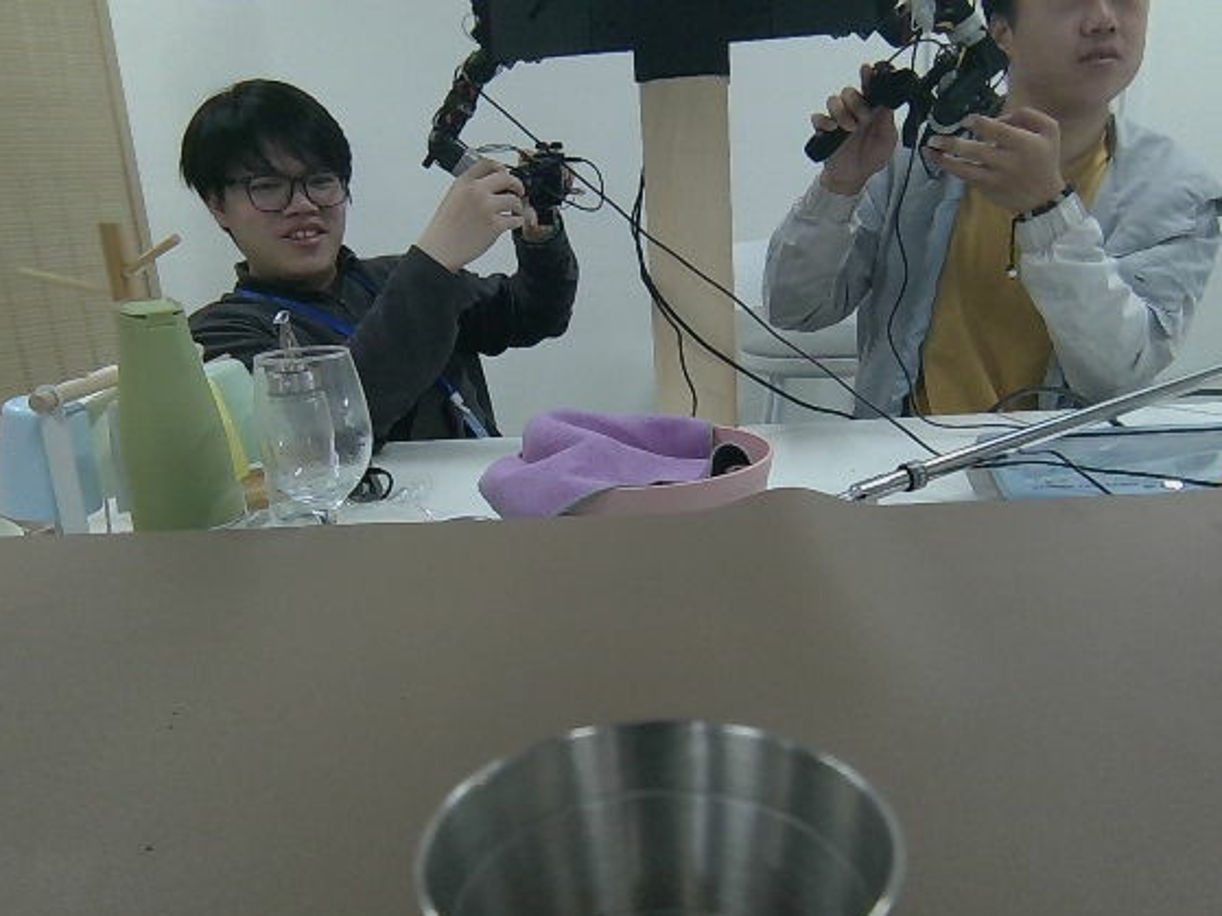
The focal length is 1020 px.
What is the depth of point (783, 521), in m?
0.550
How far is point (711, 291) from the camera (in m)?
1.126
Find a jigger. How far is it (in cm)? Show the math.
Position in the image: (659, 864)
Edge pixels: (418, 884), (901, 884)
Apparent span = 901 − 418 = 483 px
Actual span ≈ 9.5 cm
Depth = focal length × actual span ÷ apparent span = 1020 × 9.5 ÷ 483 = 20.1 cm
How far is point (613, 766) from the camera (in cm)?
22.2
